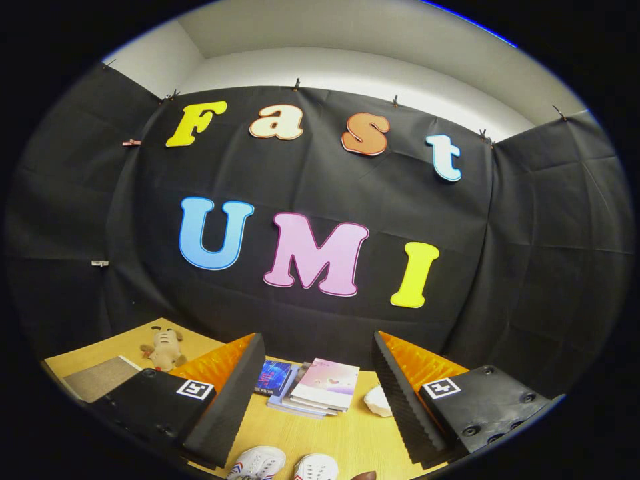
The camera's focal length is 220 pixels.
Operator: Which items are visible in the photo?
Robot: Colourful letters, black cloth, plush toy, books, shoes, table, gripper
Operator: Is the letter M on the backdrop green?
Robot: No, the M is pinkish purple.
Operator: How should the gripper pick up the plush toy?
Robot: Close the jaws gently around the toy's soft body and lift it slowly.
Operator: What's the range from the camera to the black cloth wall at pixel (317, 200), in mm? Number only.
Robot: 824
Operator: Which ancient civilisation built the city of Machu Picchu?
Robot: Machu Picchu was built by the Inca civilisation.
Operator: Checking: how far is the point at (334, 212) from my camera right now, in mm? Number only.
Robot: 822
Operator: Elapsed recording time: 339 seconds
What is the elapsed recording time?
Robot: The elapsed recording time is 339 seconds.
